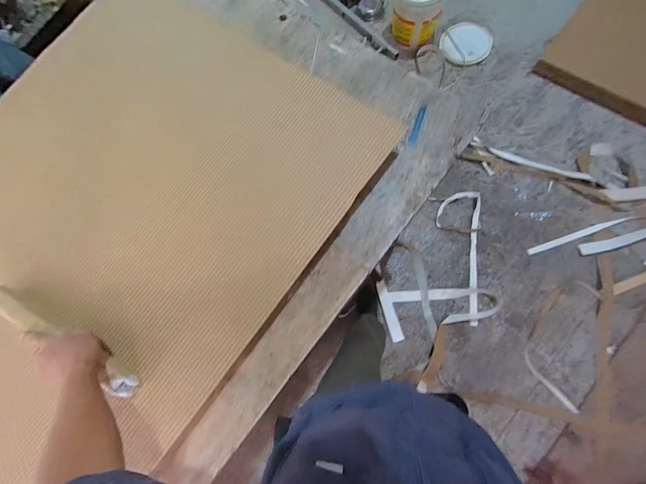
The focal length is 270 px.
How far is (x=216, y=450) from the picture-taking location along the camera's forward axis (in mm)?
563

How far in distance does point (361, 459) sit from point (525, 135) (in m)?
1.831

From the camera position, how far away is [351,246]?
599 mm

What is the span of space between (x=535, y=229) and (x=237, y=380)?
1503mm

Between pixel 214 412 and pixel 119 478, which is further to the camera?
pixel 214 412

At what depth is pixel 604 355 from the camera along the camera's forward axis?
127.0cm

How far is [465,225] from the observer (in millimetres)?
1430

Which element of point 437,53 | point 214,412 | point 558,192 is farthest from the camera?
point 437,53

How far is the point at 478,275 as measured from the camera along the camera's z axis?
138.0cm

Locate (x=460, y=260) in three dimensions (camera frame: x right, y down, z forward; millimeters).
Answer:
(707, 95, 1414)

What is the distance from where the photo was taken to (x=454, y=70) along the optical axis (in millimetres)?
1595

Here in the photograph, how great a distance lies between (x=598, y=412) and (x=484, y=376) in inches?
19.99

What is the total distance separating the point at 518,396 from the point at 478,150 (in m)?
1.231

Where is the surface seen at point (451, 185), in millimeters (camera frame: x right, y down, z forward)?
(690, -301, 1475)

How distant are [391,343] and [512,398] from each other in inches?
23.88

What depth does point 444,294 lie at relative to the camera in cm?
138.6

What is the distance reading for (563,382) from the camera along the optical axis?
124.4 cm

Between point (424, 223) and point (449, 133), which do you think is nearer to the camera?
point (449, 133)

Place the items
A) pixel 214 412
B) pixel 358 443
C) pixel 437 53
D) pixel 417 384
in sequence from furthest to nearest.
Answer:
pixel 437 53 → pixel 417 384 → pixel 214 412 → pixel 358 443

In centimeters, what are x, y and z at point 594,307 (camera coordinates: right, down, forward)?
(129.5, 31.5, 130.9)

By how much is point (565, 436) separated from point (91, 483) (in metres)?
1.681

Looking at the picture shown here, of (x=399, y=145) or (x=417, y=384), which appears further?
(x=417, y=384)

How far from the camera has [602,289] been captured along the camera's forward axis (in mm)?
1301
